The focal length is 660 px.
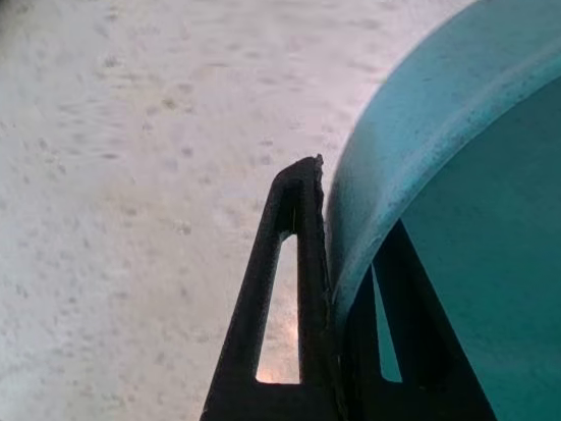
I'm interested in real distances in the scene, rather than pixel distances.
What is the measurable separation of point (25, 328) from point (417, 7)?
0.183m

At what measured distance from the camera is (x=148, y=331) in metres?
0.249

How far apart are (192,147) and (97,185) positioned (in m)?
0.036

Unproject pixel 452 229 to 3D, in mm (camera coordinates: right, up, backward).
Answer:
(40, -4, -154)

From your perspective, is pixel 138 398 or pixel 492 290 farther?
pixel 138 398

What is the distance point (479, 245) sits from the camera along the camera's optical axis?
0.157 metres

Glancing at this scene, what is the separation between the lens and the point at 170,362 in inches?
10.10

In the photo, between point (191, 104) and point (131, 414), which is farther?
point (131, 414)

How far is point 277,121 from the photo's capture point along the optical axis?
205 millimetres

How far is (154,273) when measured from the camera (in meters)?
0.236

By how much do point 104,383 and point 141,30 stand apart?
145 mm

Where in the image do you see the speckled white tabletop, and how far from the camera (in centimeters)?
(64,145), 21.2 centimeters

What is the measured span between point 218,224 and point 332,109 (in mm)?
56

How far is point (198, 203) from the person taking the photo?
0.221 metres

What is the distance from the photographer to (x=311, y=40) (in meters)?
0.192

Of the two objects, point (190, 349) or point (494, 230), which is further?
point (190, 349)

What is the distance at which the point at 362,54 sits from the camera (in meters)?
0.194

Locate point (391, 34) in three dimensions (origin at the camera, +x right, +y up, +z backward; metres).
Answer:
(0.032, 0.051, -0.190)
